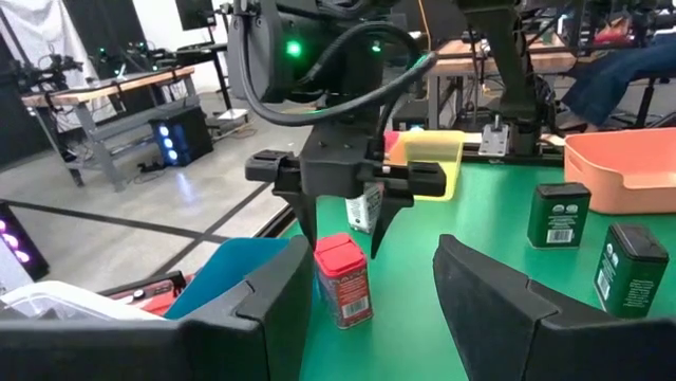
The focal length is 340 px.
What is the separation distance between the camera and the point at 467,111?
9.791ft

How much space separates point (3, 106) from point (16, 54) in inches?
37.52

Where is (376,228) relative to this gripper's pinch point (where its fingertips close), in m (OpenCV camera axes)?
(0.023, 0.013, 0.216)

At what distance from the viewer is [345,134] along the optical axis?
27.0 centimetres

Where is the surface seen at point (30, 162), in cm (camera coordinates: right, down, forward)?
(-374.2, -37.6, 406.9)

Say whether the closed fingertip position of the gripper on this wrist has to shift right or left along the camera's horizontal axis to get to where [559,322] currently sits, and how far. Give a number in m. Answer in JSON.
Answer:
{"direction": "right", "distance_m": 0.026}

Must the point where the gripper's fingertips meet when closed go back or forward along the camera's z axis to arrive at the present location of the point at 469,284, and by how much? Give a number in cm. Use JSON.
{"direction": "back", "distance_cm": 2.9}

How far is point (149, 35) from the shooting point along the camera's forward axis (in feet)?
13.341

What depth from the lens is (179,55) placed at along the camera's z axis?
355.4 cm

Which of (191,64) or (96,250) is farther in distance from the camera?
(191,64)

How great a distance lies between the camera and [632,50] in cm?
195.6

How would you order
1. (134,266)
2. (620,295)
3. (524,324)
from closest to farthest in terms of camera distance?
1. (524,324)
2. (620,295)
3. (134,266)

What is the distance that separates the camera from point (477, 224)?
0.517m

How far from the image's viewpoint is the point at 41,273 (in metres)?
2.016

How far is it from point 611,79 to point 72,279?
334.3cm

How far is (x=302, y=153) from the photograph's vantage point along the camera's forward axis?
25.4 cm

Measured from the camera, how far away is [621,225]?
34.6 centimetres

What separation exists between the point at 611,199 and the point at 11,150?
513.1 cm

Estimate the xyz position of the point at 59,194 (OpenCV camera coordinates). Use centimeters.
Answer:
(-259.0, 0.4, 311.1)

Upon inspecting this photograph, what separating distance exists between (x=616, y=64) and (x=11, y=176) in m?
5.580

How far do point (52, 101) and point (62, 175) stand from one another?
3.736 ft

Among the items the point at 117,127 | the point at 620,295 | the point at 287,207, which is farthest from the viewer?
the point at 117,127

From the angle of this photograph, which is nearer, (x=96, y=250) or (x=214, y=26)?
(x=96, y=250)

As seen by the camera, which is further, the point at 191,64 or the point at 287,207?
the point at 191,64

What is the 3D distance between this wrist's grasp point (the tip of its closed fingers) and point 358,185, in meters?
0.147

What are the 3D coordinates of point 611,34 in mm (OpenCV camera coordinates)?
(1631, -962, 2046)

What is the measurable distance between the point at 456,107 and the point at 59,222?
3311mm
